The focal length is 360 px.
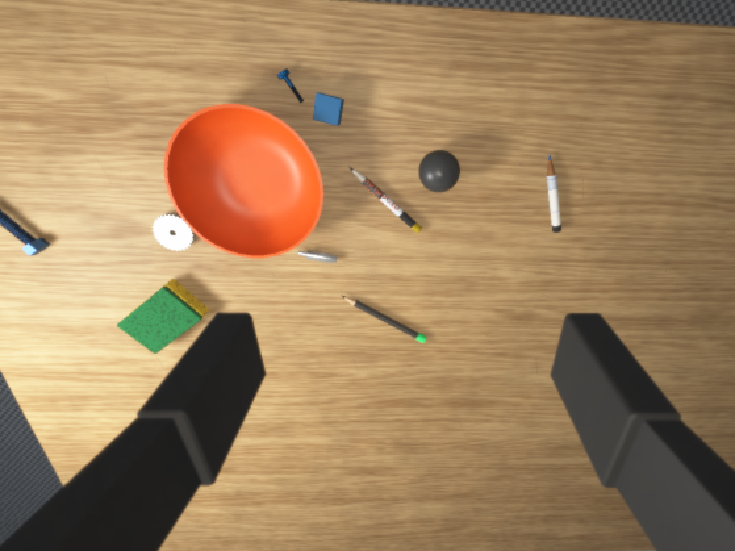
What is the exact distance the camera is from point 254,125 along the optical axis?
368 mm

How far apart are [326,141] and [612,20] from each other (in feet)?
0.978

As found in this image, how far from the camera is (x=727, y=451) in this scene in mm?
568

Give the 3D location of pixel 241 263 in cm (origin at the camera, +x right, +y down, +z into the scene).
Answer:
(-14.7, -1.5, 45.1)

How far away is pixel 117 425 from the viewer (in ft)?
1.893

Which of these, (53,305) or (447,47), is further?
(53,305)

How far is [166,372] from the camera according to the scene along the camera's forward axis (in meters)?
0.530

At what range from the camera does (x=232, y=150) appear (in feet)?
1.277

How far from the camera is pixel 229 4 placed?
0.337m

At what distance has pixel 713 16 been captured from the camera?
790 millimetres

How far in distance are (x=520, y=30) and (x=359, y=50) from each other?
0.502 ft

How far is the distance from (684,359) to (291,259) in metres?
0.570

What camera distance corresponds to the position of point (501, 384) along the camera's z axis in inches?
20.43

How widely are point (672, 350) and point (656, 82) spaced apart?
0.366 meters

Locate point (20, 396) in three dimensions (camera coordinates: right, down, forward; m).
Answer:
(-0.469, 0.164, 0.557)
